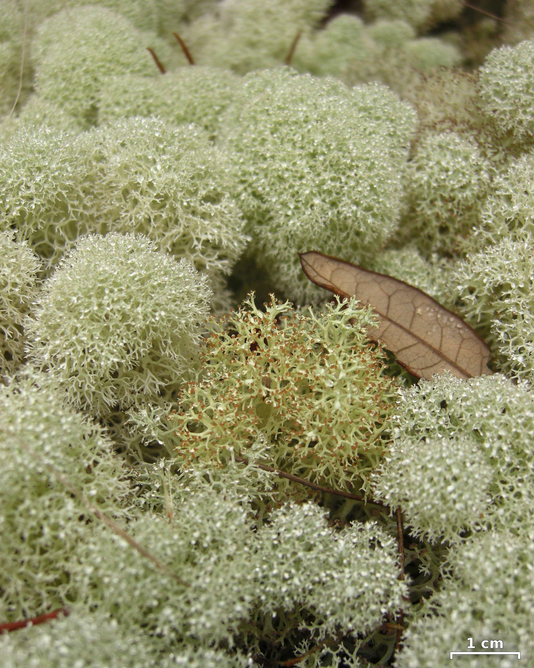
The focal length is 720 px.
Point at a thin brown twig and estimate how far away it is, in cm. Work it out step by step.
Location: (113, 524)
Edges: (34, 453), (187, 585)
Size in the image = sqrt((187 - 34)^2 + (585 - 453)^2) = 202 px
Physical size: about 2.5 cm
Depth = focal length * physical size / size in the image = 720 * 2.5 / 202 = 8.9 cm
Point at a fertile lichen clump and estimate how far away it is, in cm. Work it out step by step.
Location: (289, 394)
Edges: (179, 400), (391, 388)
Size in the image = sqrt((391 - 179)^2 + (400 - 388)^2) = 212 px
Physical size: about 3.0 cm
Depth = focal length * physical size / size in the image = 720 * 3.0 / 212 = 10.2 cm
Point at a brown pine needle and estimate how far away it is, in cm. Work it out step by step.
Location: (311, 484)
Edges: (234, 458), (388, 509)
Size in the image = sqrt((388 - 234)^2 + (509 - 458)^2) = 162 px
Physical size: about 2.3 cm
Depth = focal length * physical size / size in the image = 720 * 2.3 / 162 = 10.2 cm
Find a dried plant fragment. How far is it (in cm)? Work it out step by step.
Location: (404, 319)
Edges: (300, 254), (490, 373)
Size in the image = sqrt((490 - 300)^2 + (373 - 254)^2) = 224 px
Physical size: about 3.5 cm
Depth = focal length * physical size / size in the image = 720 * 3.5 / 224 = 11.2 cm
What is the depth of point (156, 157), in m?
0.11
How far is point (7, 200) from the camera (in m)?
0.11
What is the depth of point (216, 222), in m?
0.12
